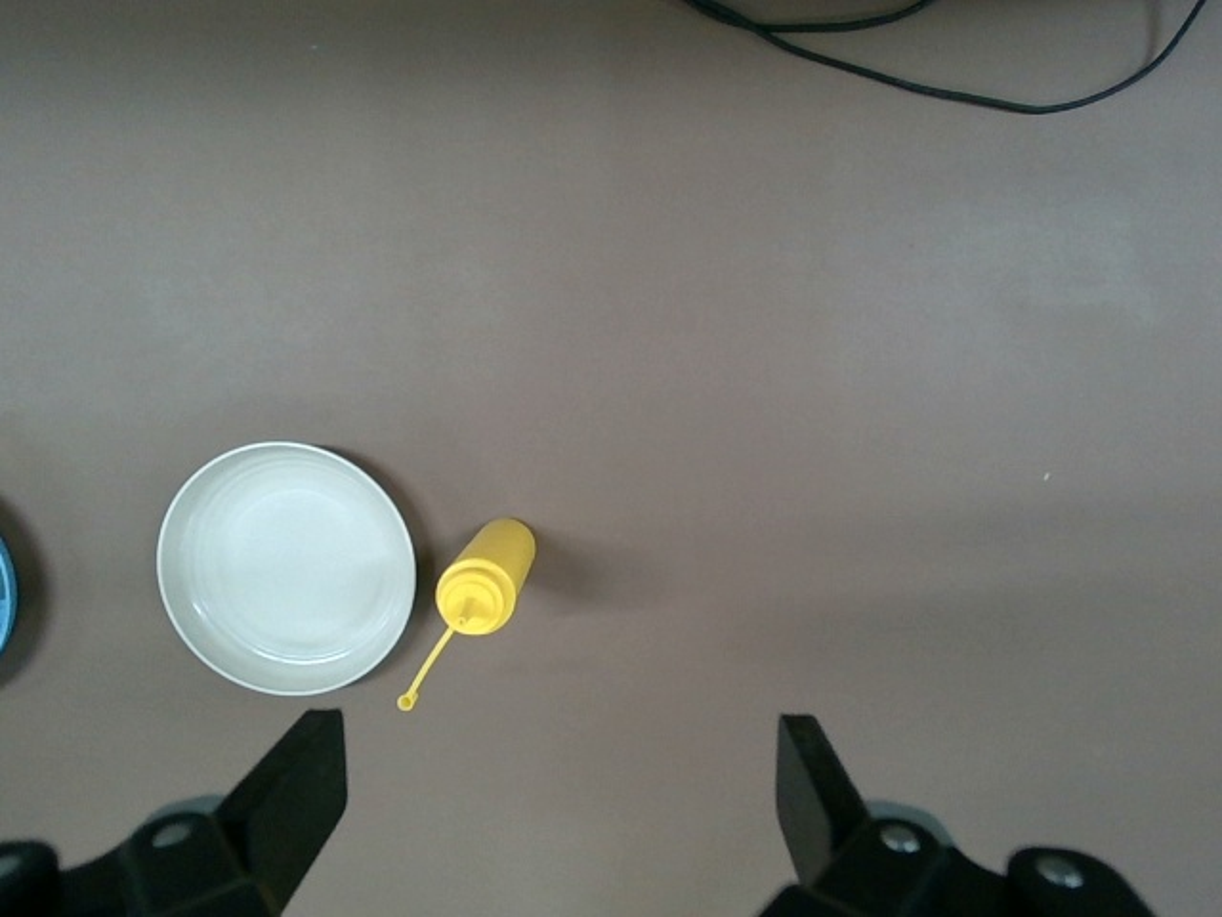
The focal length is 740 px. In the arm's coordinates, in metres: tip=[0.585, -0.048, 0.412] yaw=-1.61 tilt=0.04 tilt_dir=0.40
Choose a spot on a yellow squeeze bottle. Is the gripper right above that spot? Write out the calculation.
Yellow squeeze bottle: at (482, 583)
Spot straight below the gripper: (606, 496)
Offset right in the picture ≈ -0.071 m
Offset up in the picture ≈ -0.033 m
Picture right, in the arm's axes = (cos(yaw), sin(yaw)) = (cos(-1.61), sin(-1.61)) = (-0.039, -0.999)
Picture up, in the arm's axes = (-sin(yaw), cos(yaw)) = (0.999, -0.039)
Move = offset right · picture right + offset up · picture up = -0.071 · (-0.039, -0.999) + (-0.033) · (0.999, -0.039) = (-0.030, 0.072) m
Target = tip + move = (0.585, -0.048) + (-0.030, 0.072) = (0.555, 0.024) m
Length of the move = √((-0.030)² + 0.072²) = 0.078 m
Lined up (within 0.02 m)? 0.078 ≥ 0.02, so no
